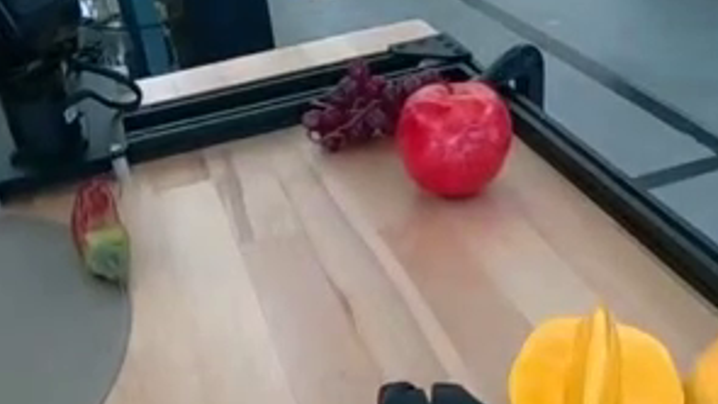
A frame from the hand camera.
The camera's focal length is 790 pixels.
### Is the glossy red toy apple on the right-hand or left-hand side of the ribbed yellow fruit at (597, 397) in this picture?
left

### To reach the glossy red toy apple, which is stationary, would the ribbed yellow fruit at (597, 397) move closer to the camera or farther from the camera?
farther

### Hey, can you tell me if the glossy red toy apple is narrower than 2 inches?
no

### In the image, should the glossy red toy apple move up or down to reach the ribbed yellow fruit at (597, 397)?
down

